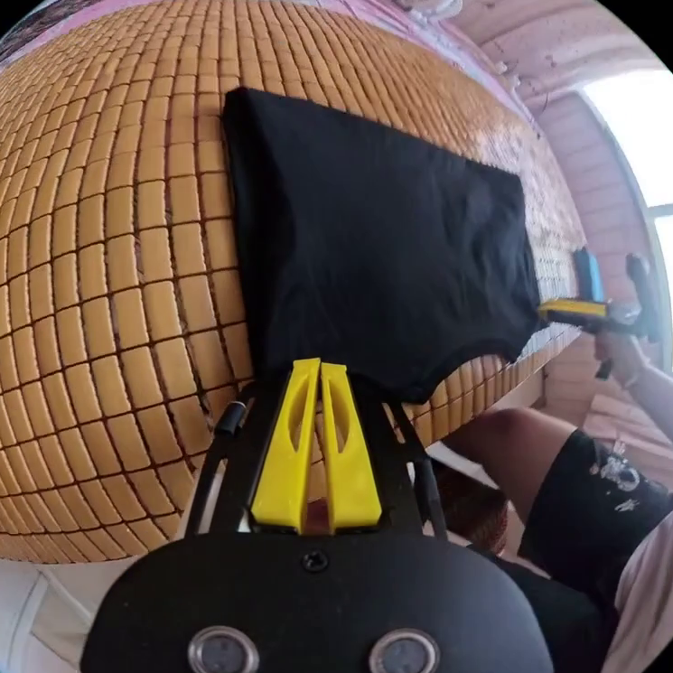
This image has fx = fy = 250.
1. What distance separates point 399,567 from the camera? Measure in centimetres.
about 3.9 cm
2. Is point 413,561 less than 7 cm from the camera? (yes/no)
yes
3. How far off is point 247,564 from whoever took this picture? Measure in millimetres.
about 38 mm
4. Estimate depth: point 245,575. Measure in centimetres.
about 3.6 cm
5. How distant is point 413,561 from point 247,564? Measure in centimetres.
about 3.7 cm
